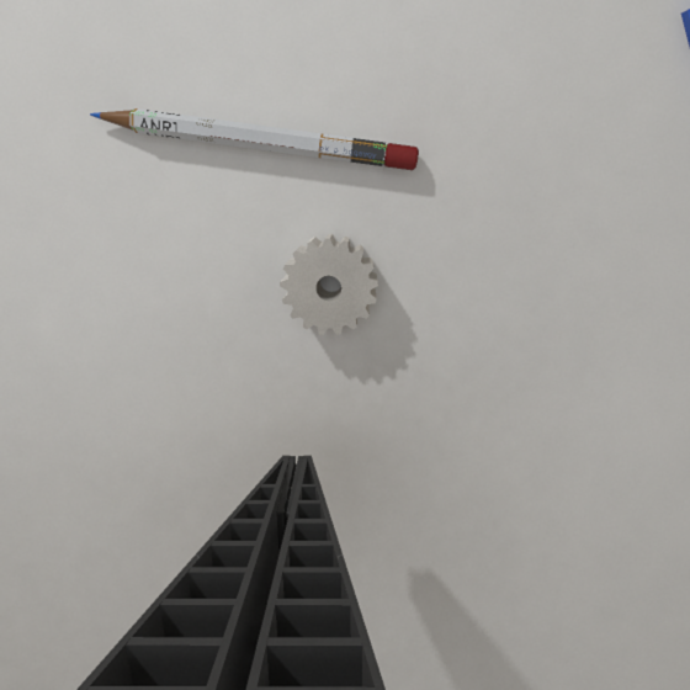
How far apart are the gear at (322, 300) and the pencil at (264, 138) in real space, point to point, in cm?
Approximately 6.3cm.

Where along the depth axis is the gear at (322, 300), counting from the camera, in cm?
I'd say 18.9cm.

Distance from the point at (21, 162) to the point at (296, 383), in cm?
Roughly 14.3cm in a straight line.

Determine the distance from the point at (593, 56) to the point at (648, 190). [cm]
The distance is about 5.4cm.

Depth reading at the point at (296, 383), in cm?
Estimated at 21.9cm.

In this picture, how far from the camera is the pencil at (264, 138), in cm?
That's 17.9cm.

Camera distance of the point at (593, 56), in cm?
The depth is 17.4cm.

